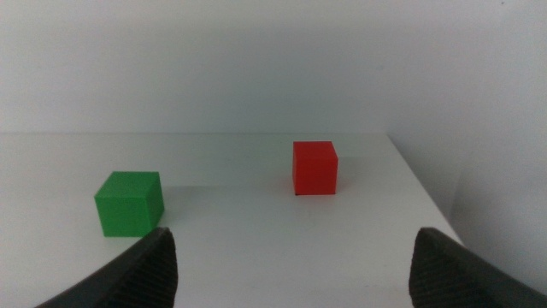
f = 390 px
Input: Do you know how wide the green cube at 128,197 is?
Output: Approximately 6.9 centimeters
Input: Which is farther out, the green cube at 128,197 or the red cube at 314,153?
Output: The red cube
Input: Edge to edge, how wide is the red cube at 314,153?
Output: Approximately 5.3 centimeters
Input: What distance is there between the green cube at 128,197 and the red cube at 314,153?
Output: Approximately 21.7 centimeters
